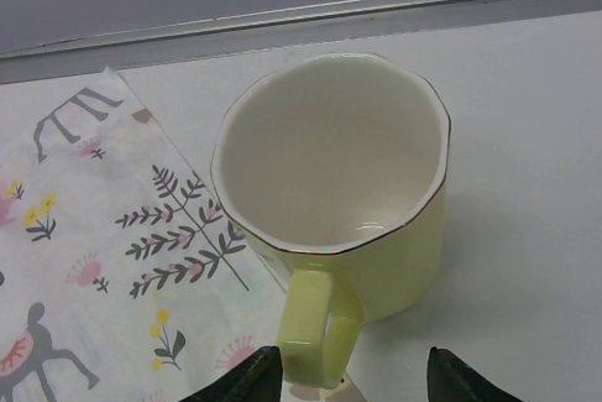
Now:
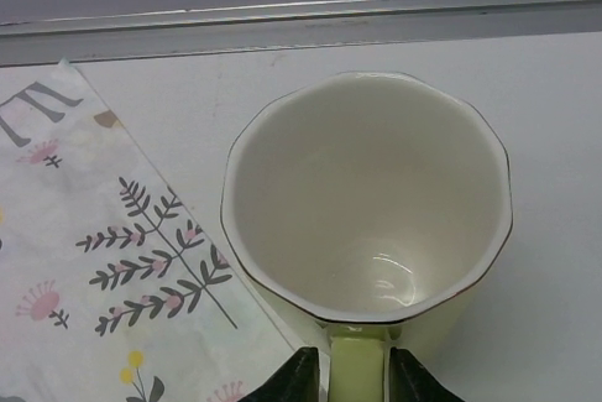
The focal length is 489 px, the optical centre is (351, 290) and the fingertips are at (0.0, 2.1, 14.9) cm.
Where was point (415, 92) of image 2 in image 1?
[377, 68]
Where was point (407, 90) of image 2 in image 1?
[369, 68]
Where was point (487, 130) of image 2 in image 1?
[434, 98]
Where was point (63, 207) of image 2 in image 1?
[105, 191]
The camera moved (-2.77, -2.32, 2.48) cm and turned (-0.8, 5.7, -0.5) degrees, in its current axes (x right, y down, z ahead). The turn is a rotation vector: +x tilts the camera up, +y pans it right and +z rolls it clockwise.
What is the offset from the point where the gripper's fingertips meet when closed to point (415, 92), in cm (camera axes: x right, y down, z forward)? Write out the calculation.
Match in image 1: (377, 68)
Lens distortion: small
Corrected for the turn = (377, 68) rotated by (0.8, -5.7, 0.5) degrees = (330, 60)
Shift in x = 330 − 415 = -85 px
Pixels from centre = 330 − 351 = -21 px
Depth = (focal length × move right − pixels from centre × move ahead) / shift = (489 × (-2.77) − (-21) × 2.48) / (-85) = (-1354.53 − (-52.08)) / (-85) = -1302.45 / (-85) = 15.3 cm
Right of the camera = (x − centre x) × depth / focal length = (415 − 351) × 15.3 / 489 = 2.0 cm
Down from the camera = (y − centre y) × depth / focal length = (92 − 290) × 15.3 / 489 = -6.2 cm
From the fingertips = (right, down, depth) − fingertips = (2.0, -6.2, 15.3) − (0.0, 2.1, 14.9) = (2.0, -8.3, 0.4) cm
Would closing now pinch that exact spot? no
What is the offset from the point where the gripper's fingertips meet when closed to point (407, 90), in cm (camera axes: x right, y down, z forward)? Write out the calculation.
Match in image 1: (369, 68)
Lens distortion: small
Corrected for the turn = (369, 68) rotated by (0.8, -5.7, 0.5) degrees = (322, 59)
Shift in x = 322 − 407 = -85 px
Pixels from centre = 322 − 351 = -29 px
Depth = (focal length × move right − pixels from centre × move ahead) / shift = (489 × (-2.77) − (-29) × 2.48) / (-85) = (-1354.53 − (-71.92)) / (-85) = -1282.61 / (-85) = 15.1 cm
Right of the camera = (x − centre x) × depth / focal length = (407 − 351) × 15.1 / 489 = 1.7 cm
Down from the camera = (y − centre y) × depth / focal length = (90 − 290) × 15.1 / 489 = -6.2 cm
From the fingertips = (right, down, depth) − fingertips = (1.7, -6.2, 15.1) − (0.0, 2.1, 14.9) = (1.7, -8.3, 0.2) cm
Would closing now pinch that exact spot? no
